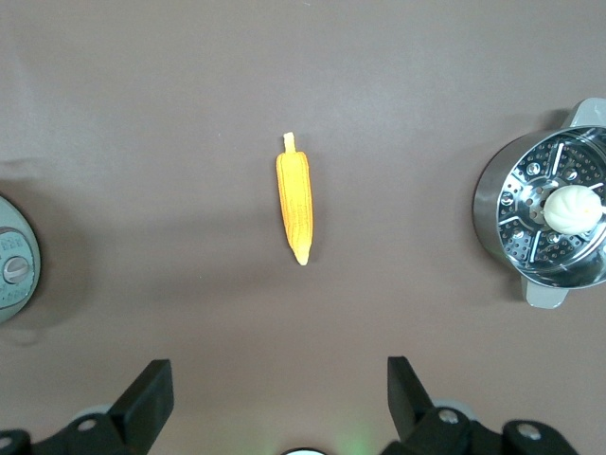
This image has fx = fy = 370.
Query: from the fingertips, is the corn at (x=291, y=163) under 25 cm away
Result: no
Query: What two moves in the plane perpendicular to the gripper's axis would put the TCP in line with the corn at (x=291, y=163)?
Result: 0.7 cm left; 11.2 cm up
